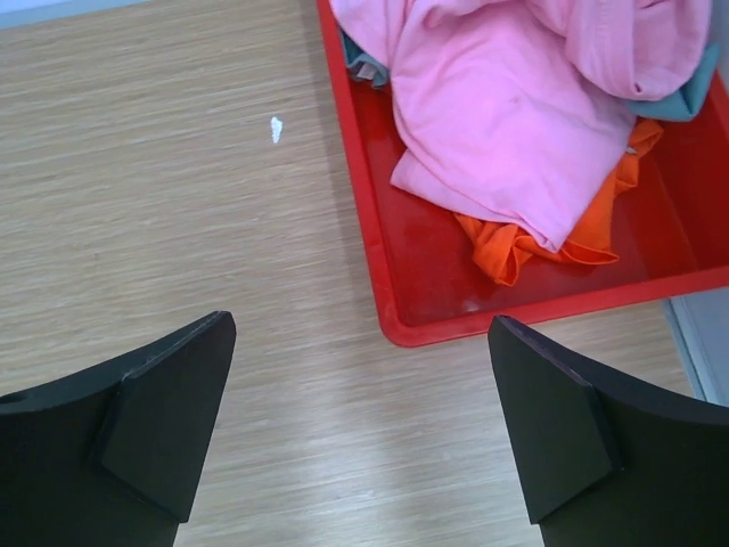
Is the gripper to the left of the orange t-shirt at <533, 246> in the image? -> yep
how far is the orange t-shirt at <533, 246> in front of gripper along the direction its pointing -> roughly 15.9 centimetres
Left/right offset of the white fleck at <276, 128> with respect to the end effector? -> 8.6 centimetres left
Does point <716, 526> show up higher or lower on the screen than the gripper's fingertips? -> lower
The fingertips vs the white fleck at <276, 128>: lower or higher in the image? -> lower
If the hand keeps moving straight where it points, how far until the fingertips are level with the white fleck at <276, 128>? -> roughly 30.3 centimetres
